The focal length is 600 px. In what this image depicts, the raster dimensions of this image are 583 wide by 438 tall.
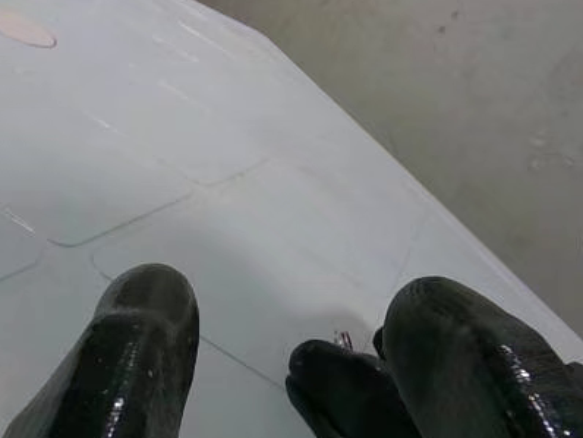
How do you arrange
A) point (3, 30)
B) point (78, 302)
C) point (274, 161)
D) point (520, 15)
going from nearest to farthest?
point (78, 302) < point (3, 30) < point (274, 161) < point (520, 15)

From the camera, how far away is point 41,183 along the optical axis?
225mm

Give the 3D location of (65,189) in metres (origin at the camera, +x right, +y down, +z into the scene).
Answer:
(-0.091, -0.012, 0.232)

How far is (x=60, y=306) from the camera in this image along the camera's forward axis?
17.5 centimetres

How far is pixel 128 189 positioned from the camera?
0.857ft

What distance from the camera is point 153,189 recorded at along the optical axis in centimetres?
27.5

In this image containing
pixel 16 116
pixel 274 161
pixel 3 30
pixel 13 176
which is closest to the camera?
pixel 13 176

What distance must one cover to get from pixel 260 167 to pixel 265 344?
18.3cm

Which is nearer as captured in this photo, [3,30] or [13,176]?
[13,176]

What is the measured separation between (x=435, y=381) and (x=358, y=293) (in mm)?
223

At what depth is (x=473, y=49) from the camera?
822 millimetres

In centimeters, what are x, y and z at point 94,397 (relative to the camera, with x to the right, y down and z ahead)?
(-2.2, 2.0, 6.4)

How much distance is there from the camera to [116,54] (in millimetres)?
411

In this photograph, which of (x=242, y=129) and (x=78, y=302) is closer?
(x=78, y=302)

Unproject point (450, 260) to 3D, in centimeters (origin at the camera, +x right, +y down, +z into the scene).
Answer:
(11.9, 3.1, 45.0)

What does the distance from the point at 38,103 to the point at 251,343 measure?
0.538 ft

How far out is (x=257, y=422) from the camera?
0.593 ft

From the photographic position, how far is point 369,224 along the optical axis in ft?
1.349

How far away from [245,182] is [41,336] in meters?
0.200

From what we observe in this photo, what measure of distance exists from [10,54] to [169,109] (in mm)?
101

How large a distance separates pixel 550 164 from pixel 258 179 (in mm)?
479

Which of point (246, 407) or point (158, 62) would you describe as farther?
point (158, 62)

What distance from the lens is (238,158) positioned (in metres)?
0.373
